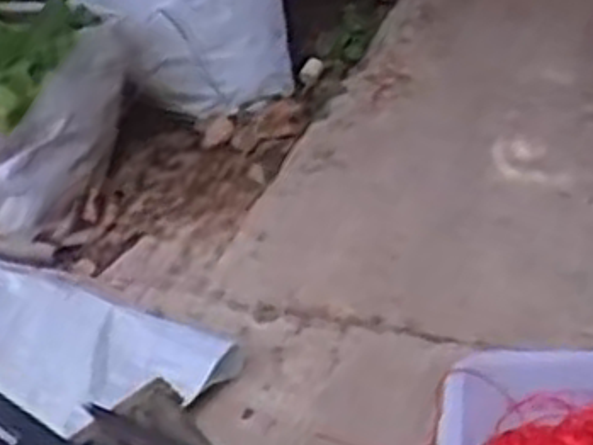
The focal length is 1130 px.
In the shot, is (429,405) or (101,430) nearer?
(101,430)

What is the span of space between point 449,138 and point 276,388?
531 mm

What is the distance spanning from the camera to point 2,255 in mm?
1666

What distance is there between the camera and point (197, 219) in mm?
1642

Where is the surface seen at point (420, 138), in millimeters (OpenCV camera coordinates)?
(187, -127, 1706)

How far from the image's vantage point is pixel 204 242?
5.289 feet

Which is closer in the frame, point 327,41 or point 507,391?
point 507,391

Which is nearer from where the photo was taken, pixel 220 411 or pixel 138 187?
pixel 220 411

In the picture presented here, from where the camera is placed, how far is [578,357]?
3.895 feet

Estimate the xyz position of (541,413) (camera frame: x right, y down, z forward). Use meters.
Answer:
(0.261, 0.205, 1.211)

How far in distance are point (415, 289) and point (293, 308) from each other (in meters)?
0.159

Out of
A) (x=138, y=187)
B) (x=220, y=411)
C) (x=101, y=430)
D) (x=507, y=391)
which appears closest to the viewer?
(x=101, y=430)

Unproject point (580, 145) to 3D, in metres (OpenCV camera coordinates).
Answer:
(0.416, -0.112, 1.634)

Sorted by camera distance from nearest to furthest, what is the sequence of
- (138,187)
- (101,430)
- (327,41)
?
1. (101,430)
2. (138,187)
3. (327,41)

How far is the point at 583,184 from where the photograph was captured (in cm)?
158.5

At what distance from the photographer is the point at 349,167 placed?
1.680 m

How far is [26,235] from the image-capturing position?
171.1 cm

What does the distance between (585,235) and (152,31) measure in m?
0.740

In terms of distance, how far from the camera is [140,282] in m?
1.539

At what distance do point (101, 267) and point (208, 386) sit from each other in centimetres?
36.4

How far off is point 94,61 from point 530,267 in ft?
2.440

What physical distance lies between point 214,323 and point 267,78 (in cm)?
52.8

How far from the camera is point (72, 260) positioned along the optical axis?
167.5cm
